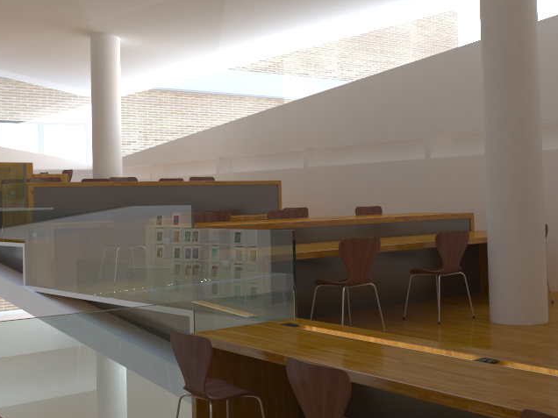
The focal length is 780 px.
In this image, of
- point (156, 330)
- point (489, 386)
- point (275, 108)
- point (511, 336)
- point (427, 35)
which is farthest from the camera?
point (275, 108)

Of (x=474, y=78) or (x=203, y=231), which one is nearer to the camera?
(x=203, y=231)

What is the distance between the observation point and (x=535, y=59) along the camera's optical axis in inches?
225

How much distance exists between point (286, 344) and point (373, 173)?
5751 millimetres

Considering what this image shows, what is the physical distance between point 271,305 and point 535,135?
2.43 metres

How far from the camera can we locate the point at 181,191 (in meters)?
8.91

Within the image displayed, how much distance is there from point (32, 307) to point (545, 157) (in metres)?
5.22

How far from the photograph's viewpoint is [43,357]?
405cm

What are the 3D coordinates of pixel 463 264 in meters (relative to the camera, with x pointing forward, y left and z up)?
(7.48, -1.78, -0.53)

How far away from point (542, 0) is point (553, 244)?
2.44 m

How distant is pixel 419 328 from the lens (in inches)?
225

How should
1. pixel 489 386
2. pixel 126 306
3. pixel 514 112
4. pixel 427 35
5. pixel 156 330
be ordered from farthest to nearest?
1. pixel 427 35
2. pixel 126 306
3. pixel 514 112
4. pixel 156 330
5. pixel 489 386

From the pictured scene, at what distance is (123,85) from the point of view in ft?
49.5

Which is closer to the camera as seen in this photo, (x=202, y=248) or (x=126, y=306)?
(x=202, y=248)

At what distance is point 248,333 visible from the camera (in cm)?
435

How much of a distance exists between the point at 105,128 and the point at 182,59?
1.99 metres

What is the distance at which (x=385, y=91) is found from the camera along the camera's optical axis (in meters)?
9.30

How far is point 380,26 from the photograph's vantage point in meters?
9.50

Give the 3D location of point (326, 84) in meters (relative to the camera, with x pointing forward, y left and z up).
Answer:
(10.33, -0.64, 1.67)

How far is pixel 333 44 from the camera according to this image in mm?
10197

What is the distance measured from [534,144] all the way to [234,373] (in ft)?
9.29

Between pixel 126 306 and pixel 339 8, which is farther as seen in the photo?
pixel 339 8

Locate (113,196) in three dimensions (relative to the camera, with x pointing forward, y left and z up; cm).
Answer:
(840, 177, 13)
